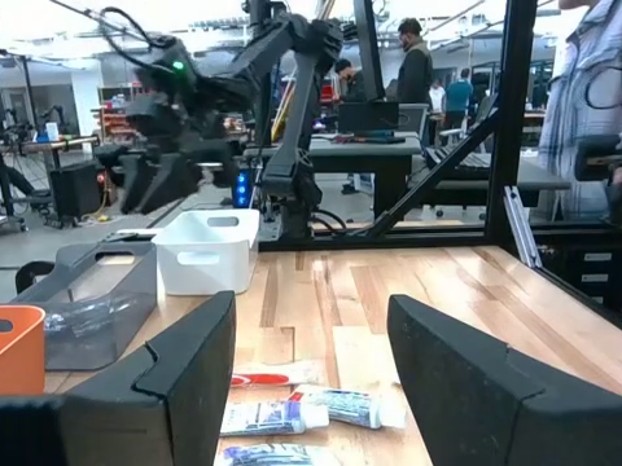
[request] the surface at (118,259) further than 80 centimetres from cam
Return a boolean.
[reply] false
[request] distance camera the surface at (26,212)
[reply] 340.7 centimetres
[request] Camera-wise, the surface at (18,236) or the surface at (489,370), which is closer?
[reply] the surface at (489,370)
